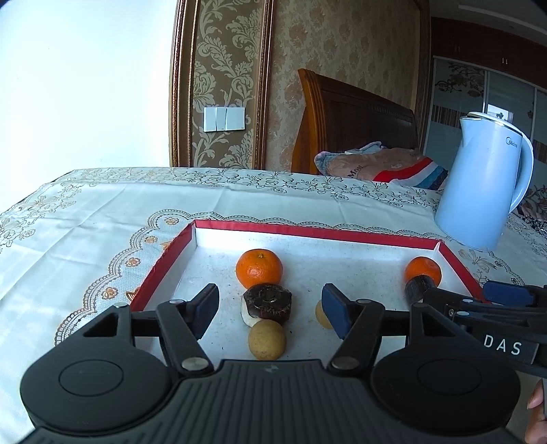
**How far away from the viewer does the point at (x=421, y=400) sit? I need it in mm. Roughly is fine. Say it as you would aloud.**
forty-one millimetres

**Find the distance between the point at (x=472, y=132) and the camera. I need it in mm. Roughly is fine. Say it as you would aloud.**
three hundred nine millimetres

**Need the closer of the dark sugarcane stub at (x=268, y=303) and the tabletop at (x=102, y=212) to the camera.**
the dark sugarcane stub

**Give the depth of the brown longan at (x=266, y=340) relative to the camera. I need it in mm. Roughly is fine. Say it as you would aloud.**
one hundred sixty-three millimetres

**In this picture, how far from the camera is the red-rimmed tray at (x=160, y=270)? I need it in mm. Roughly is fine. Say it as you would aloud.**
two hundred ten millimetres

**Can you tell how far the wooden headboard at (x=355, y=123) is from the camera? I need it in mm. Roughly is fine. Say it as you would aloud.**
one thousand three hundred sixty-four millimetres

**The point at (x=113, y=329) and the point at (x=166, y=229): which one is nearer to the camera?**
the point at (x=113, y=329)

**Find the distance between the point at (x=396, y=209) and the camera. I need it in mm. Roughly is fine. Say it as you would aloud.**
four hundred fifty-one millimetres

